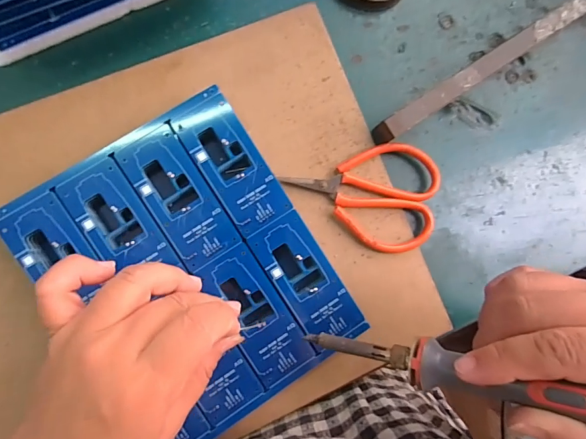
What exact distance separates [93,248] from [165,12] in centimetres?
17.1

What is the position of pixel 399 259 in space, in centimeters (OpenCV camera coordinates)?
(7.9, 3.0, 28.5)

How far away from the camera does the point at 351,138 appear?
0.286 m

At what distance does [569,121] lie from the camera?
12.51 inches

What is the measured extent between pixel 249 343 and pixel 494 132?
0.809 ft

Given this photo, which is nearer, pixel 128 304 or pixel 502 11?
pixel 128 304

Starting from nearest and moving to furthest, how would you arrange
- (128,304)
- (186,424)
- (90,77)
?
(128,304) < (186,424) < (90,77)

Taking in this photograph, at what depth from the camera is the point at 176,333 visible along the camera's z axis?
16.2 cm

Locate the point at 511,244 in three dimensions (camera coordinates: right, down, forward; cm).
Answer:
(16.9, 2.0, 30.3)

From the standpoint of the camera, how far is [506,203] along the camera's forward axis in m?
0.305

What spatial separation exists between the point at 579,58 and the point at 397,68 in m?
0.151

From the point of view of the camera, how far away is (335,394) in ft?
0.919

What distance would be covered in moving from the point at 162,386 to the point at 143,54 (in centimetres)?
22.1

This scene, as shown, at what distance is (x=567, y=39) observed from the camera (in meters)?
0.321

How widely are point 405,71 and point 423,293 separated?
0.553 feet

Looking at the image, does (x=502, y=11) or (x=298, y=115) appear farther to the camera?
(x=502, y=11)

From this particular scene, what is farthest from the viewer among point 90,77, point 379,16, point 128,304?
point 379,16

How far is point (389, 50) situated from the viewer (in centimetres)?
29.8

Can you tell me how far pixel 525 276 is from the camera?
0.643ft

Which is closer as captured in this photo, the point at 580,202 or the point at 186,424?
the point at 186,424

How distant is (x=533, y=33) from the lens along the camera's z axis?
0.295 metres

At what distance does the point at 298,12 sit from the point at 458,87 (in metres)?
0.127

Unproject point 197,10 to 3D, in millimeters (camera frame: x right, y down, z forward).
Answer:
(-68, -147, 275)
